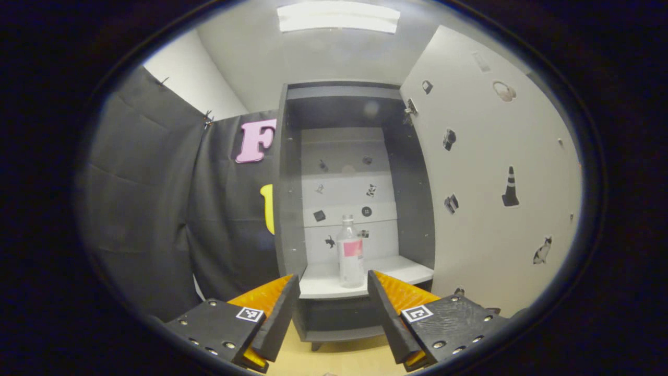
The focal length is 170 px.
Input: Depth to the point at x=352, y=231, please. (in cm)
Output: 37.9 cm
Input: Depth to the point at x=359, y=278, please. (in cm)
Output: 34.4 cm
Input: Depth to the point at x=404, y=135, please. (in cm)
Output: 50.6 cm
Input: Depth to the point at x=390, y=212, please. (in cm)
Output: 62.8 cm
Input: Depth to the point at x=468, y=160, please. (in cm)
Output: 22.9 cm
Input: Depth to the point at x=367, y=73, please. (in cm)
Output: 182.7 cm
